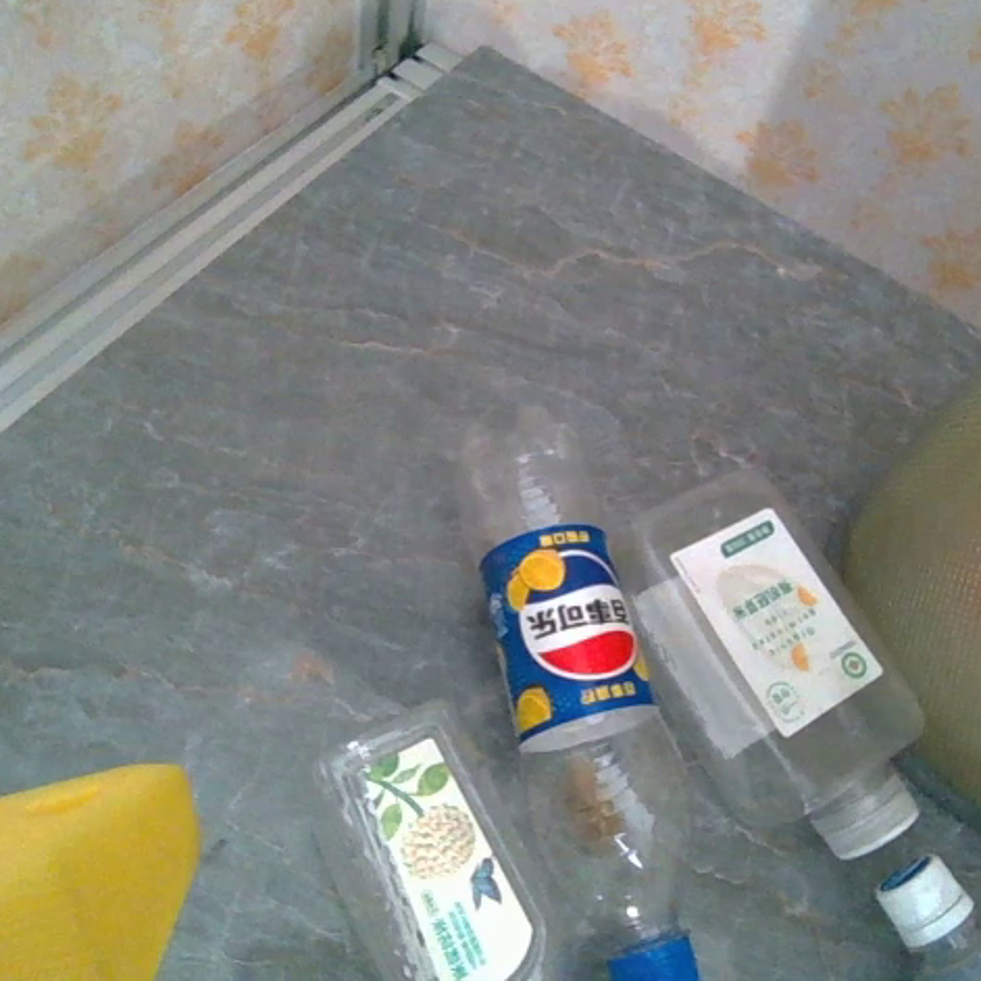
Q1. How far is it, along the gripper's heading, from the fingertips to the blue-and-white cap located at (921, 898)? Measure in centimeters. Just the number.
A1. 14.5

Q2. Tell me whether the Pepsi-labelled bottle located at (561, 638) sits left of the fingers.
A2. Yes.

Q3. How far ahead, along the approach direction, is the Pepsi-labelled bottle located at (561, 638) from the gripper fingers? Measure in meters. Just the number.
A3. 0.185

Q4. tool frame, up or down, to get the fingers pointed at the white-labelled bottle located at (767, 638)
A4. down

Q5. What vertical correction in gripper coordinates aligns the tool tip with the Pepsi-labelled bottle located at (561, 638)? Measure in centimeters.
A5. down 11.7

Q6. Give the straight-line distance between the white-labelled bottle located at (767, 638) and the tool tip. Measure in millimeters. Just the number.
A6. 263

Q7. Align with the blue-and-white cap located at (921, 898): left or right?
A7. right

